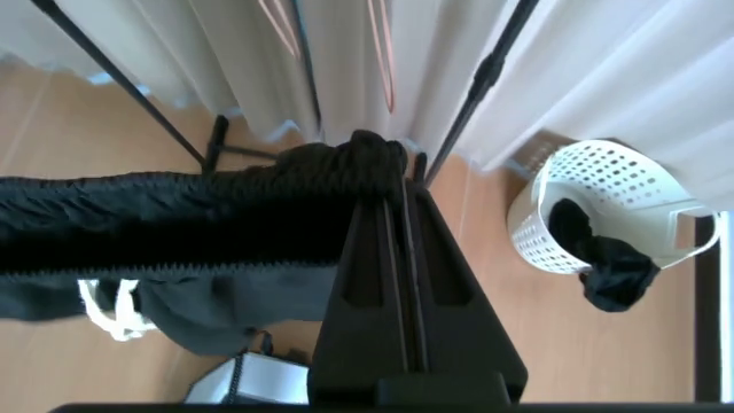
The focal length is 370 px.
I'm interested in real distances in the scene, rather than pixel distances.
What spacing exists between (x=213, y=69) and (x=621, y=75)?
3.511 ft

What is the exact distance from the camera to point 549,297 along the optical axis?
1275 mm

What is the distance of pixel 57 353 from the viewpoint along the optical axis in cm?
119.1

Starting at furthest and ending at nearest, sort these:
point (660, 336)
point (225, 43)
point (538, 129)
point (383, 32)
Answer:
point (660, 336)
point (538, 129)
point (225, 43)
point (383, 32)

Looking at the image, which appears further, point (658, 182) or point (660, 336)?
point (660, 336)

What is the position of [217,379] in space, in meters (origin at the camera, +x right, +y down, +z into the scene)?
(-0.379, 0.448, 0.965)

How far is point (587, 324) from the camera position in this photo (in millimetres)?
1255

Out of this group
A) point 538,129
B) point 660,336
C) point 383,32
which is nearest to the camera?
point 383,32

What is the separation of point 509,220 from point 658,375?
2.274 ft

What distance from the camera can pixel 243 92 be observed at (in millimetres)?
1123

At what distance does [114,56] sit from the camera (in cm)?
114.1

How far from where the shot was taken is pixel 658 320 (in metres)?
1.262

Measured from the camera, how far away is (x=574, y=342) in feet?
4.068

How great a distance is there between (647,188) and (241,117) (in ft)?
4.528

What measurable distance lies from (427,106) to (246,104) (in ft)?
1.856

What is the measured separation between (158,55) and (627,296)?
152.5 cm

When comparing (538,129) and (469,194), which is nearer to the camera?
(538,129)

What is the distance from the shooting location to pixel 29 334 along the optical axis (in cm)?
120.6

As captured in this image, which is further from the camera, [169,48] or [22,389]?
[22,389]

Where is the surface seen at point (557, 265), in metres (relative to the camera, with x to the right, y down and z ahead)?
(0.589, 0.179, 1.126)

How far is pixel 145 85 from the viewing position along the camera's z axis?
4.240 ft

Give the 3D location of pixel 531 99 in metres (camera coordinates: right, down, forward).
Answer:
(0.418, -0.267, 0.926)

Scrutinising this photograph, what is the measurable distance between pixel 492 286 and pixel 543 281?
178mm
